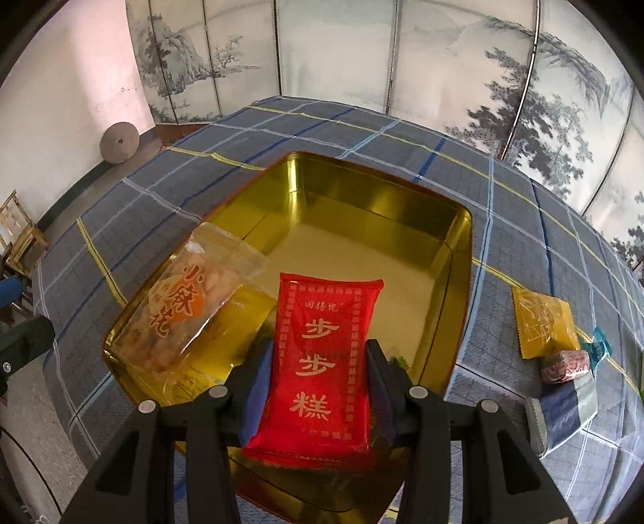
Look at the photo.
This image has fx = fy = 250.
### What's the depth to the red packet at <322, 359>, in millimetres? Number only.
112

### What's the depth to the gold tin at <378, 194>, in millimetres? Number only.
211

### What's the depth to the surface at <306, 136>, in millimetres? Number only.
346

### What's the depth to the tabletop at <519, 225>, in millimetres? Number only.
240

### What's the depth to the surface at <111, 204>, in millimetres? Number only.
268

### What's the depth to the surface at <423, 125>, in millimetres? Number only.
765

